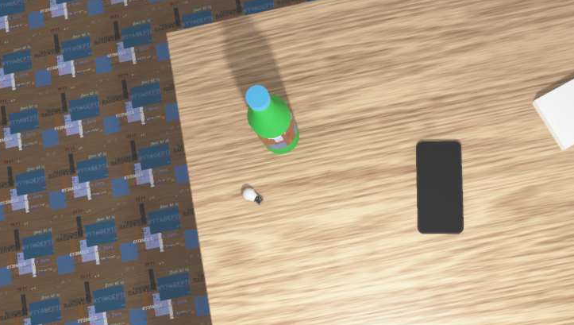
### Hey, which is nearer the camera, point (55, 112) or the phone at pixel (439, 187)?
The phone at pixel (439, 187)

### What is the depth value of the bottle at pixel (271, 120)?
99.8 centimeters

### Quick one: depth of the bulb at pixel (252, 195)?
113.6 centimeters

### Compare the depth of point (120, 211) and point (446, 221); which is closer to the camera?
Point (446, 221)

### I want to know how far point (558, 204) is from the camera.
109.2 centimeters

